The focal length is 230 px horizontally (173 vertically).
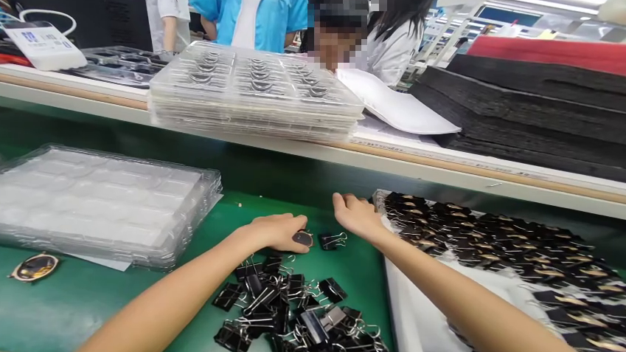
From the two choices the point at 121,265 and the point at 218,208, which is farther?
the point at 218,208

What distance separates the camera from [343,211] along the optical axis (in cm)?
42.4

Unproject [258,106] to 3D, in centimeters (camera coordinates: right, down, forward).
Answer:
(-5.8, -9.7, 24.4)

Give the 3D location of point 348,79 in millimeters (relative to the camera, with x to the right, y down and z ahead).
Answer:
(60, -234, 460)

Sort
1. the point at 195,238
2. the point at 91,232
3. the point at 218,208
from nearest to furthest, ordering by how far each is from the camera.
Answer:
1. the point at 91,232
2. the point at 195,238
3. the point at 218,208

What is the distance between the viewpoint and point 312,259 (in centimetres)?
41.5

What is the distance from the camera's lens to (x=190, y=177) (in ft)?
1.440

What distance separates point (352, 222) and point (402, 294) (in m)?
0.150

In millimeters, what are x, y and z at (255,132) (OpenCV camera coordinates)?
(-69, -68, 271)

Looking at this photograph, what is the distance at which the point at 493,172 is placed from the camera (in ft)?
1.263

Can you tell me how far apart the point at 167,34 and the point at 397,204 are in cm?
152.6

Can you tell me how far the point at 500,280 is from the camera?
47.3 centimetres

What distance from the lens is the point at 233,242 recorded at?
0.967 feet

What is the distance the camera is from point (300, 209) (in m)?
0.523

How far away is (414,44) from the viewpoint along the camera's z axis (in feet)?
3.557

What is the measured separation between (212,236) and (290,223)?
0.143 m

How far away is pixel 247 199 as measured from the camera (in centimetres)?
50.7

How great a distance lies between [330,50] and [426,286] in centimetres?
103.6

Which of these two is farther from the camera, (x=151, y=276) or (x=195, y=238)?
(x=195, y=238)

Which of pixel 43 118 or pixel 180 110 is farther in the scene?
pixel 43 118

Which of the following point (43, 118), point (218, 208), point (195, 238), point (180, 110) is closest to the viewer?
point (180, 110)

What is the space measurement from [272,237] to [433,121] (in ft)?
1.203

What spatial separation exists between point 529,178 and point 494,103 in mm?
152
